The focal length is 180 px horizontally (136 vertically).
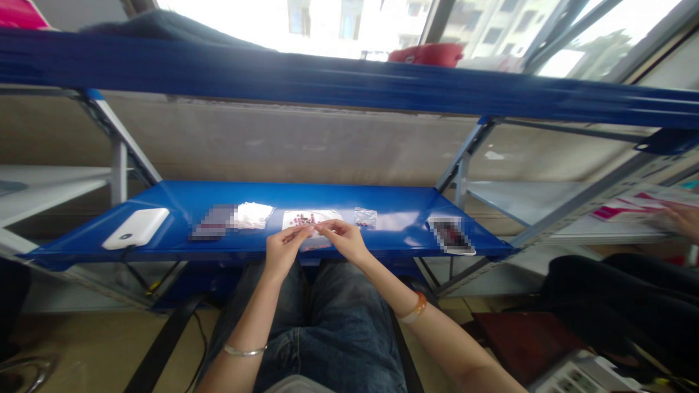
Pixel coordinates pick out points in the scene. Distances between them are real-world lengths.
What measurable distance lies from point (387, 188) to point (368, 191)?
0.100m

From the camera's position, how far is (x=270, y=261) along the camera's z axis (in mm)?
276

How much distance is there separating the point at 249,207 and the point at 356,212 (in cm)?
32.0

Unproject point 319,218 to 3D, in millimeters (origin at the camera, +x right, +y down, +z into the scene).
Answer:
(-91, 85, 521)

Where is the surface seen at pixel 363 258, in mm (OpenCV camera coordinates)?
(21, 137, 299)

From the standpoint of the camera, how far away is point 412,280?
17.23 inches

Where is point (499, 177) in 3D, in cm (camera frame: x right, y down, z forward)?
(84.7, -14.2, 112.1)

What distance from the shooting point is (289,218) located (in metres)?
0.503

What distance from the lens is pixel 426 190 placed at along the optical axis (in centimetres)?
82.7

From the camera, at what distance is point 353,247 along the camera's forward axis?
12.04 inches

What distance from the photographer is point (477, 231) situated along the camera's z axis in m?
0.595

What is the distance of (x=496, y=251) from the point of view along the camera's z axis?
1.757ft

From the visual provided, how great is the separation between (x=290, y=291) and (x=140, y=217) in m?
0.445

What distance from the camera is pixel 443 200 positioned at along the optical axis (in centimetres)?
85.9

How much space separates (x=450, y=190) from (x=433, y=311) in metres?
0.679

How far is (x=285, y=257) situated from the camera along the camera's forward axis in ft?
0.925
